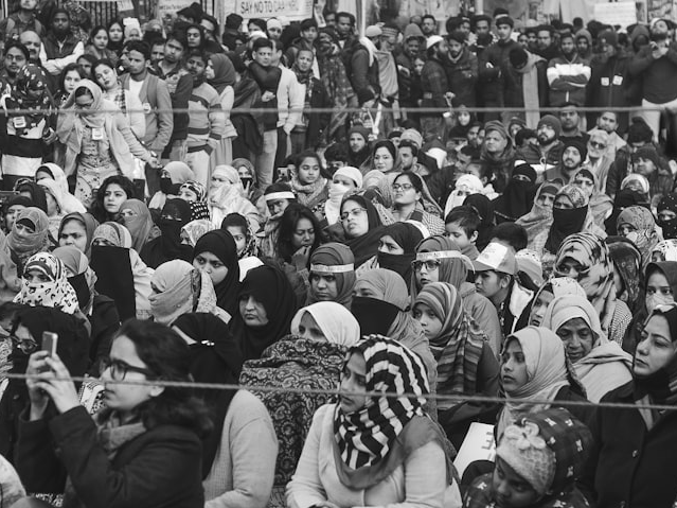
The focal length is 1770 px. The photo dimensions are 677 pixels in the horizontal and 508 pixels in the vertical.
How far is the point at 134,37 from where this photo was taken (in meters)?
15.3

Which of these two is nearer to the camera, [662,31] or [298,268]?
[298,268]

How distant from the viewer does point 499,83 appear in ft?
56.1

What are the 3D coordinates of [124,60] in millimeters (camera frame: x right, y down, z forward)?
(-1653, -1489, 13661)

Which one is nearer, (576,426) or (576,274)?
(576,426)

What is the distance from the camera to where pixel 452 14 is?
24.9m

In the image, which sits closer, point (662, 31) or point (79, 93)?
point (79, 93)

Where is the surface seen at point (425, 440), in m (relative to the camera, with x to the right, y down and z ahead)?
(0.25, 0.54, 5.19)

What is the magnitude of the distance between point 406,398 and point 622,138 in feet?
31.3

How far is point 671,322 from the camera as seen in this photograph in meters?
5.35

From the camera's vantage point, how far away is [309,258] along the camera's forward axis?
830cm

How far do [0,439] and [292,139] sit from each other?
9.09m

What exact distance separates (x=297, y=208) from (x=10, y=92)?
12.3 ft

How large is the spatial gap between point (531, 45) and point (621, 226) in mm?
9080

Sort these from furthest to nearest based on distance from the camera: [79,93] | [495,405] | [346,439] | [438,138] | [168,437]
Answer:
1. [438,138]
2. [79,93]
3. [495,405]
4. [346,439]
5. [168,437]

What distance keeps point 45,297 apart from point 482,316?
75.1 inches

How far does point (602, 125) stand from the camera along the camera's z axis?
45.1 ft

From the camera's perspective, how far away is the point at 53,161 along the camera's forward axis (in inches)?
472

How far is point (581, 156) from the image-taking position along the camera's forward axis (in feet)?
42.2

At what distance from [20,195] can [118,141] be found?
258cm

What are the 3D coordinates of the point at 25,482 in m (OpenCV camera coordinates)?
(-0.80, 0.59, 4.56)

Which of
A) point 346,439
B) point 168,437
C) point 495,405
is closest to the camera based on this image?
point 168,437

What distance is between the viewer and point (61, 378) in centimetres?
408
